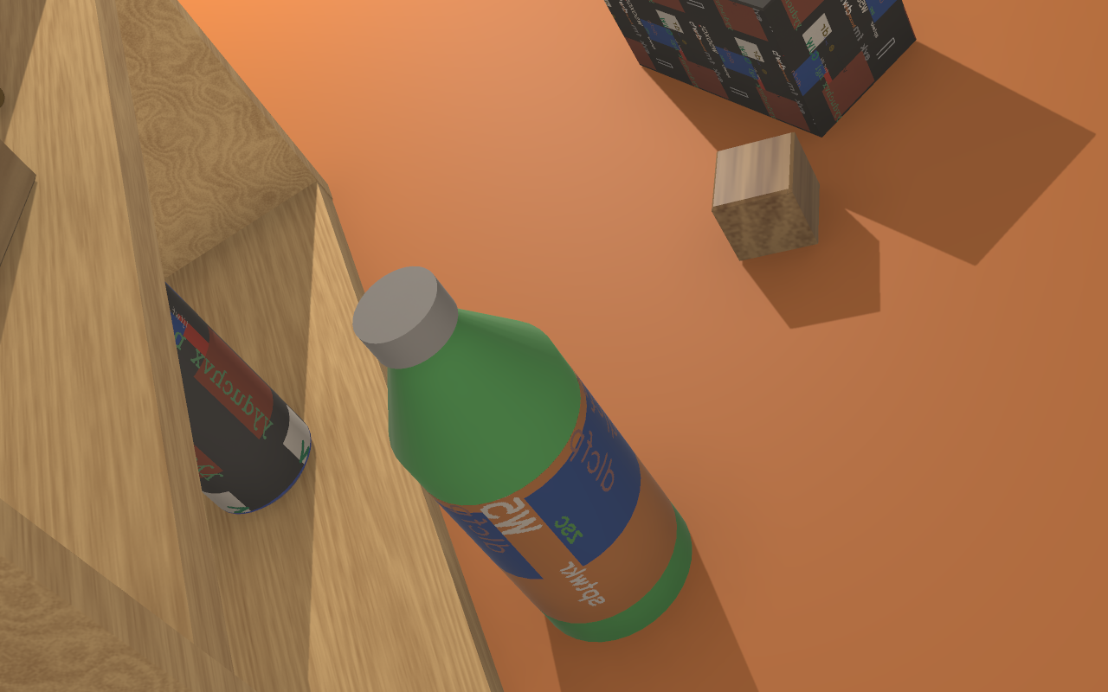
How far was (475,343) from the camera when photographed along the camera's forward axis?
1.483 ft

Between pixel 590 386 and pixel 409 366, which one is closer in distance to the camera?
pixel 409 366

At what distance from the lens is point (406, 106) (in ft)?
2.68

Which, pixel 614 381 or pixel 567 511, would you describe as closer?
pixel 567 511

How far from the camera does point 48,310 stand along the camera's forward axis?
1.448 ft

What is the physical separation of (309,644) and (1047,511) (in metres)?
0.28

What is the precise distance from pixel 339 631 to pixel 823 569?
19.4 cm

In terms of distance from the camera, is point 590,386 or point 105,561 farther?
point 590,386

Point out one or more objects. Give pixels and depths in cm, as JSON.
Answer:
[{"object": "cube", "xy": [766, 197], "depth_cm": 58.9}]

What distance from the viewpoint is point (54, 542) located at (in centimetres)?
29.2

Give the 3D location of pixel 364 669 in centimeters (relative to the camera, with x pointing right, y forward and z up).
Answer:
(-7.2, 55.8, -12.4)

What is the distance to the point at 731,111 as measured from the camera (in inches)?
26.99

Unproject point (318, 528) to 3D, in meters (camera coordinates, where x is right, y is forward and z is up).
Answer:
(-0.100, 0.617, -0.078)

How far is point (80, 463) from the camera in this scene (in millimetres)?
386

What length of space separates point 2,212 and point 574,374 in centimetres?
19.5

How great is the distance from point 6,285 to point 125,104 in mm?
94

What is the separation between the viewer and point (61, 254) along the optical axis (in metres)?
0.46

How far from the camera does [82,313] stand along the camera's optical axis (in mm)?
432
